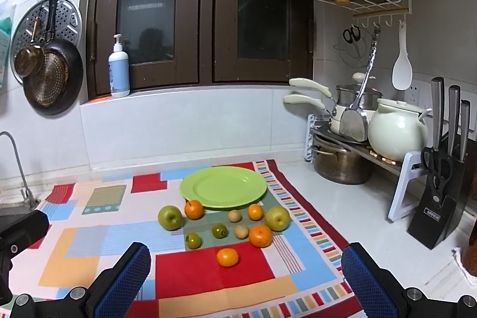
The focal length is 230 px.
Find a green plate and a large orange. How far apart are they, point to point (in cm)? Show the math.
Green plate: pixel (220, 188), depth: about 60.1 cm
Large orange: pixel (260, 235), depth: about 39.4 cm
Offset across the image: about 11.5 cm
Depth offset = 60.1 - 39.4 = 20.7 cm
Straight-line distance = sqrt(offset across the image^2 + depth offset^2) = sqrt(11.5^2 + 20.7^2) = 23.7 cm
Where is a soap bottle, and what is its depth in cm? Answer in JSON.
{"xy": [118, 58], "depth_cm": 51.5}
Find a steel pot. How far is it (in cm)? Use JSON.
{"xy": [337, 164], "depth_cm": 62.4}
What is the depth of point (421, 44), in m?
0.435
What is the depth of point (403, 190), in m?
0.409
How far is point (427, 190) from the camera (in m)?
0.372
